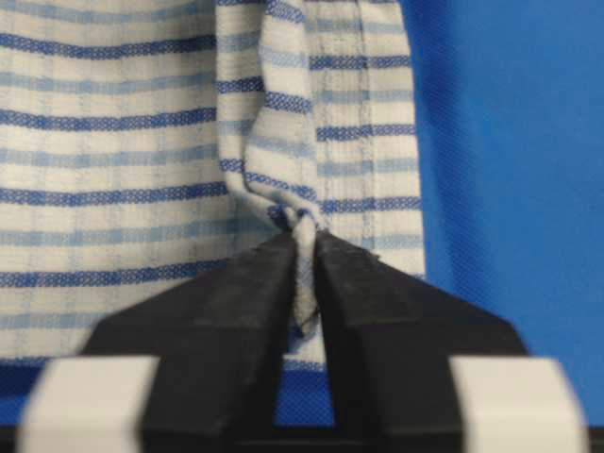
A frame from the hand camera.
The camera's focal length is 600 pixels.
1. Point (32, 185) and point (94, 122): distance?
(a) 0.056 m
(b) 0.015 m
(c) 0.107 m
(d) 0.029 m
d
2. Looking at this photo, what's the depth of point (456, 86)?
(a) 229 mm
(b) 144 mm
a
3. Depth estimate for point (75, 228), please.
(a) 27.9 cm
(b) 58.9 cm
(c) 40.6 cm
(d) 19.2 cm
d
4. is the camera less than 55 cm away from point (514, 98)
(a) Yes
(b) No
a
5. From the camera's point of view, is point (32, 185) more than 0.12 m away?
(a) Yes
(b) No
a
